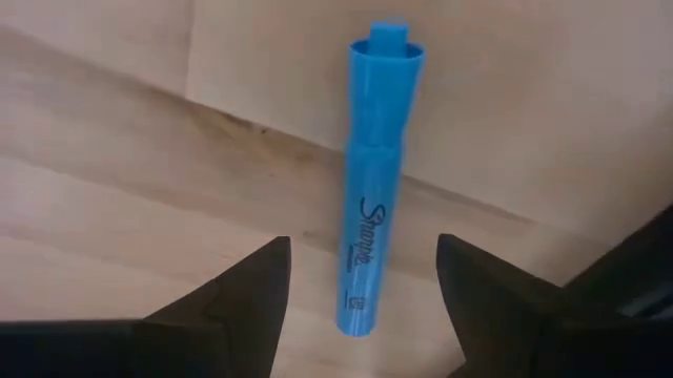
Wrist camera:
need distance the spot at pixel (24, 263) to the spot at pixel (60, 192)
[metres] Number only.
0.067
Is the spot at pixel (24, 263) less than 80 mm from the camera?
nope
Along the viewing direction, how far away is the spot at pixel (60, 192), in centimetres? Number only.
13.9
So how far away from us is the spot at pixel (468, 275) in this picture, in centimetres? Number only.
8.4
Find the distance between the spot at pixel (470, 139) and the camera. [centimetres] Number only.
11.0
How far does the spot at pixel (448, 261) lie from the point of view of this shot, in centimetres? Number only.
9.5
